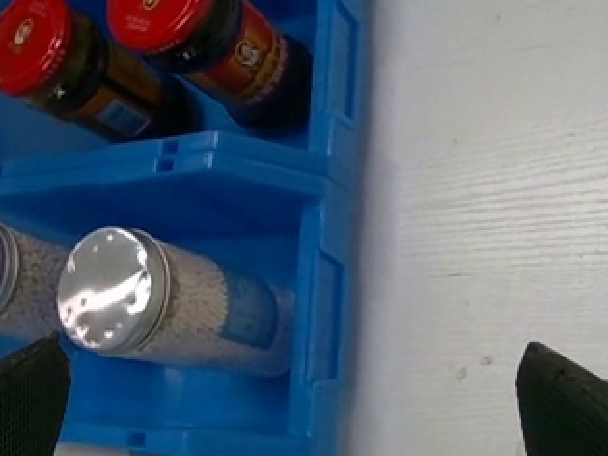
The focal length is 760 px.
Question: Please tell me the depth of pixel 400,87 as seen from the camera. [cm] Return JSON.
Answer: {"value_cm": 47.8}

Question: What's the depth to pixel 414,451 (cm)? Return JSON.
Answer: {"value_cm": 41.3}

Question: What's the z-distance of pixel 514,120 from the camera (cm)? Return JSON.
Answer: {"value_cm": 43.6}

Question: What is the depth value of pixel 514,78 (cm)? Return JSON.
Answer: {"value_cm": 44.3}

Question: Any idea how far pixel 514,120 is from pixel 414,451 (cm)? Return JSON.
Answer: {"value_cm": 19.6}

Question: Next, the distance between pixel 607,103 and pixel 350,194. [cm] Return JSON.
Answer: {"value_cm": 15.0}

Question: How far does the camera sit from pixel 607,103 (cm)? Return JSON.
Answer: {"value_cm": 41.2}

